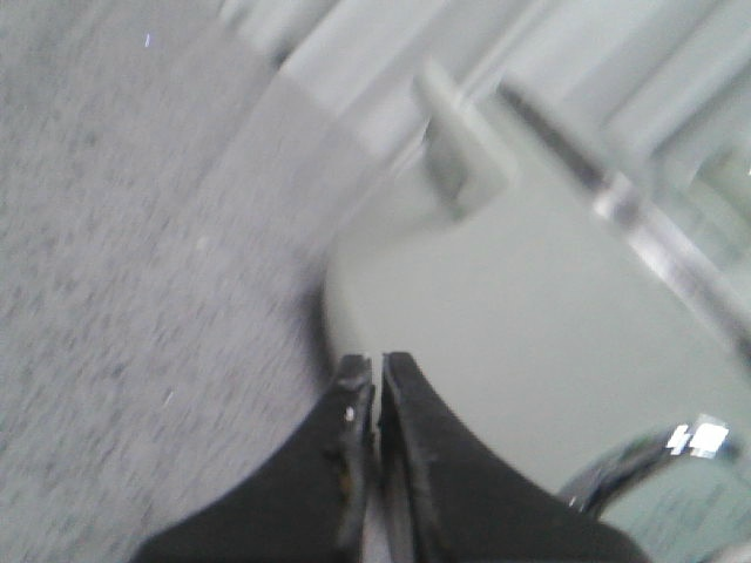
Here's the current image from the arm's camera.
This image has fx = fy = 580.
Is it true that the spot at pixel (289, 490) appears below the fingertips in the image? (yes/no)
Yes
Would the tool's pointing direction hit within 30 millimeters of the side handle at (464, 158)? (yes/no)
No
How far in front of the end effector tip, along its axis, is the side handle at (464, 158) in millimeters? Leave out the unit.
118
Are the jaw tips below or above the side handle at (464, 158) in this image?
Below
